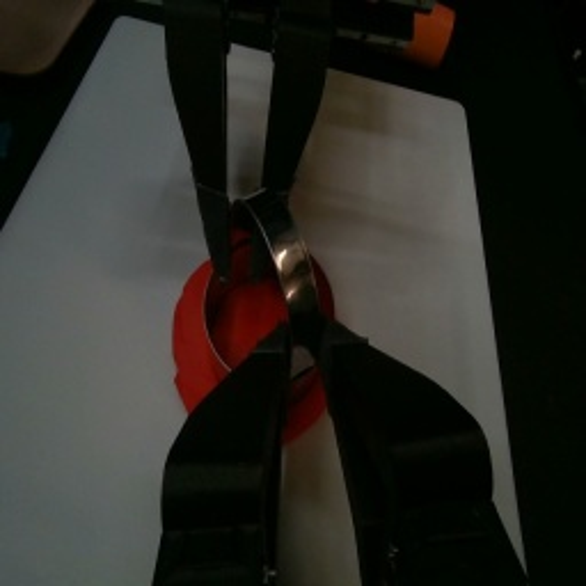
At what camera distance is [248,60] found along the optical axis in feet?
0.83

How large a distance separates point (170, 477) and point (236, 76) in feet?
0.74

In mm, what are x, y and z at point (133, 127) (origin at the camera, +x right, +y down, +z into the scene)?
(-99, -78, 221)

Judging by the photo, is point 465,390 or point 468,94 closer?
point 465,390

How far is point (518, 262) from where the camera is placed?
0.21m

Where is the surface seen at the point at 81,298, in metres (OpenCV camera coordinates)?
(-0.108, 0.002, 0.181)

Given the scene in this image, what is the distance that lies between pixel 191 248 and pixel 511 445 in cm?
18.2

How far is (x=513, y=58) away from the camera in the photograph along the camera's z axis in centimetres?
27.6

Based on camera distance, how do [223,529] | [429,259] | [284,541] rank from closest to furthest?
[223,529]
[284,541]
[429,259]

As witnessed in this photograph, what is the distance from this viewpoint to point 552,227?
0.22 m

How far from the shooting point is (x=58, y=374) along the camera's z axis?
0.17 m

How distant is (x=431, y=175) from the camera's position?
230 millimetres

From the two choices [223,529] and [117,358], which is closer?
[223,529]

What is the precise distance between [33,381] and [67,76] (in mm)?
156

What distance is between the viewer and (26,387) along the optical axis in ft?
0.54

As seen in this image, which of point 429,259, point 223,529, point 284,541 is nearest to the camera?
point 223,529

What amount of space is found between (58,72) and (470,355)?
287 mm

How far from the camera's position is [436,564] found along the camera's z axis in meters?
0.06

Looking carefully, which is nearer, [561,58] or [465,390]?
[465,390]

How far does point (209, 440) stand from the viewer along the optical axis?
78 millimetres

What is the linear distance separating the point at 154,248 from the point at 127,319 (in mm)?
33

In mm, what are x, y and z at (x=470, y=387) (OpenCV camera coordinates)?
(92, 36, 184)

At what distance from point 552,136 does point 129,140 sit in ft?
0.94
